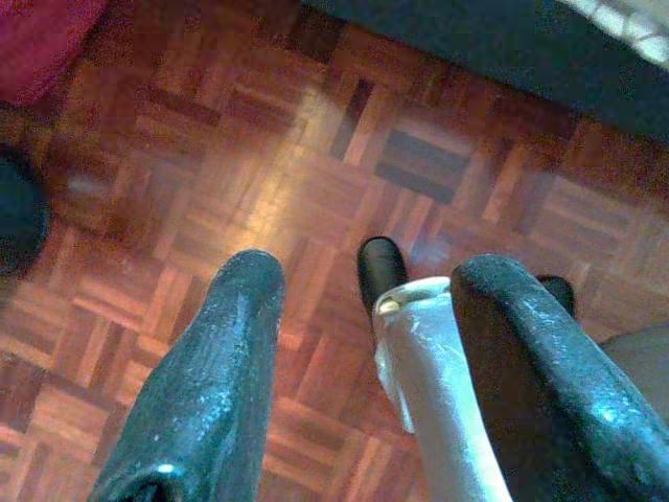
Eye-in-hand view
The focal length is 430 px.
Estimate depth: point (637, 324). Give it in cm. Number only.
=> 65.9
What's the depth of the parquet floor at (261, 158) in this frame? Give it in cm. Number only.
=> 67.2
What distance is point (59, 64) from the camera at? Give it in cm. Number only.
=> 64.9
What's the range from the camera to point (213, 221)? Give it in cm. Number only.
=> 68.4
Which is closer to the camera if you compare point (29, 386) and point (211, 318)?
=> point (211, 318)
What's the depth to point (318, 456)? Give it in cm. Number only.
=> 70.1
